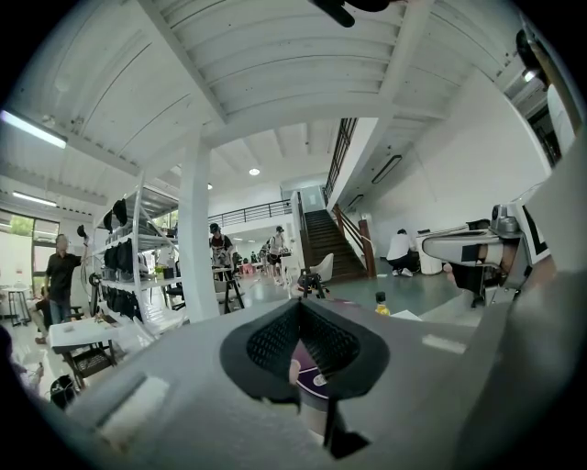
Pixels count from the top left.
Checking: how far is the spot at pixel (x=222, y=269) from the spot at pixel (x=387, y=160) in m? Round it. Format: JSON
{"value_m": 4.2}
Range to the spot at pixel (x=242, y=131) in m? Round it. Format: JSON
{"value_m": 1.4}
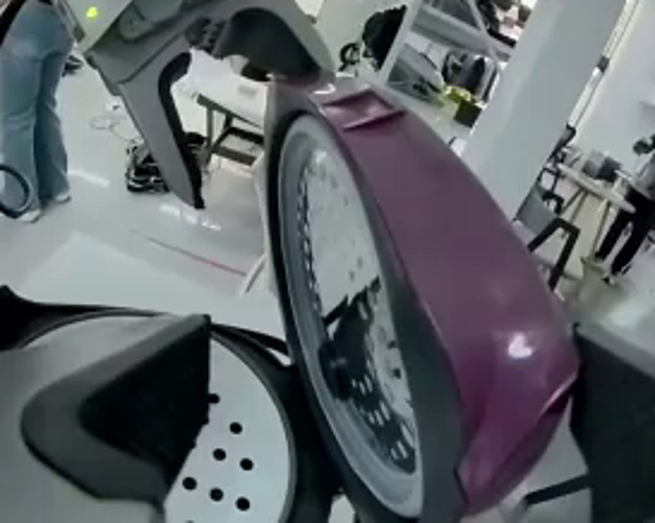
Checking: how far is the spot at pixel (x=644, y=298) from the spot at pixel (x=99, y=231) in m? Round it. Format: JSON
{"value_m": 4.1}
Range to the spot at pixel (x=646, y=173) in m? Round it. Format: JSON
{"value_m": 2.2}
